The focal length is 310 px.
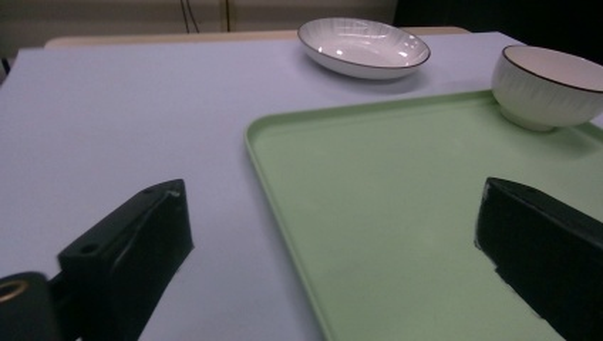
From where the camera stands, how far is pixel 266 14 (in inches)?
59.64

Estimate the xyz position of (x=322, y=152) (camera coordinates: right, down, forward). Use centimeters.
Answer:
(1.8, -1.6, 27.2)

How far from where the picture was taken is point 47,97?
11.69 inches

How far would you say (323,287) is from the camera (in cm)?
18.1

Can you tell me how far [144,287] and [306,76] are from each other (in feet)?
1.170

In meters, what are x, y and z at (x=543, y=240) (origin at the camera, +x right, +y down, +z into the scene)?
(0.054, 0.016, 0.069)

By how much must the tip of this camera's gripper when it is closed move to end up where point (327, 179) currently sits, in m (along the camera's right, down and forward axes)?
(0.011, 0.000, 0.135)

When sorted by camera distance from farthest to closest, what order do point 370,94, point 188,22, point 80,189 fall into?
point 188,22 → point 370,94 → point 80,189

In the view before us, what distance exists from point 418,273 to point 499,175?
14.7 cm

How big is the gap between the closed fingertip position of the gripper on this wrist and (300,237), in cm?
9.9

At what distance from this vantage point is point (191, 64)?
380 millimetres

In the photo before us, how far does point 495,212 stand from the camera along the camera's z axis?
0.082m

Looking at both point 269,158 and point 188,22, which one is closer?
point 269,158

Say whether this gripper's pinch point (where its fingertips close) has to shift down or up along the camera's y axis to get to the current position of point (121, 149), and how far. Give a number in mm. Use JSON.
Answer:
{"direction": "up", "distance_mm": 25}

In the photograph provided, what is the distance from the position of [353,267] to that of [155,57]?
35.2 cm

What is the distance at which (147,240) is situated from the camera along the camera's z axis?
0.223 feet

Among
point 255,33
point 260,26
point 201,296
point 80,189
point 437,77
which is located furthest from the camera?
point 260,26

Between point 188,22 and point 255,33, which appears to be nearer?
point 255,33

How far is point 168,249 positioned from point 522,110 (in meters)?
0.362

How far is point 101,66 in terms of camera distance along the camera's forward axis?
353 mm

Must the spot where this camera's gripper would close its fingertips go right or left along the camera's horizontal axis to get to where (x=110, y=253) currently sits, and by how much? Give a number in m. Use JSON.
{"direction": "left", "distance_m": 0.045}

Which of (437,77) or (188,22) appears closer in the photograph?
(437,77)

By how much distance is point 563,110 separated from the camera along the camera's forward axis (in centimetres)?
29.5

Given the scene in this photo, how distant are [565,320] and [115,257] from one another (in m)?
0.092

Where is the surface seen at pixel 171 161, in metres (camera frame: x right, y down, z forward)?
(-0.106, -0.008, 0.250)

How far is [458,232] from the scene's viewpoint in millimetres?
224

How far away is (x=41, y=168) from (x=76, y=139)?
37 mm
